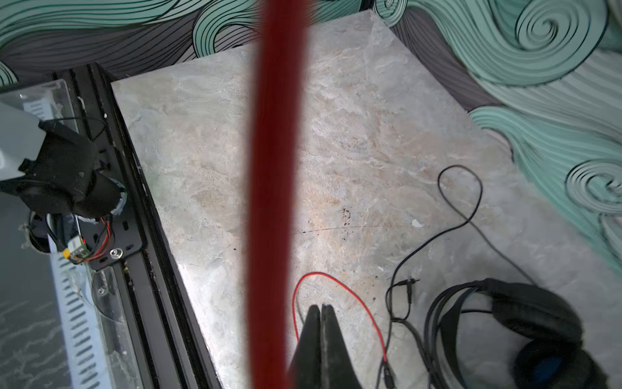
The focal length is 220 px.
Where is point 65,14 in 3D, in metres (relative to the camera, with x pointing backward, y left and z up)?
(-0.395, 0.460, 0.298)

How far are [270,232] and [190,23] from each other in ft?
1.62

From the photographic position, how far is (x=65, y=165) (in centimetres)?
24.5

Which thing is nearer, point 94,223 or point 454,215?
point 94,223

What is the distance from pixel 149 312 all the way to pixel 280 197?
251 mm

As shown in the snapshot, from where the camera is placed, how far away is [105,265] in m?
0.33

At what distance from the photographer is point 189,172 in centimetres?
40.7

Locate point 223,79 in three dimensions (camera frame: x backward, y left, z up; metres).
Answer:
(-0.499, 0.220, 0.239)

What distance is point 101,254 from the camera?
327 mm

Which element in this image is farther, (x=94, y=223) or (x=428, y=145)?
(x=428, y=145)

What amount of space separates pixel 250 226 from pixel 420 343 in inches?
13.01

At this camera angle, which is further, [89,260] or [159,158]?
[159,158]

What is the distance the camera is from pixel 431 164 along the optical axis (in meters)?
0.49

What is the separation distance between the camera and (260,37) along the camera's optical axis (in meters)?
0.58

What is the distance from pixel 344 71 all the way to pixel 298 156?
0.879 ft

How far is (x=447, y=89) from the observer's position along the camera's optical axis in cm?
59.6

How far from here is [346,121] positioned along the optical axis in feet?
1.64
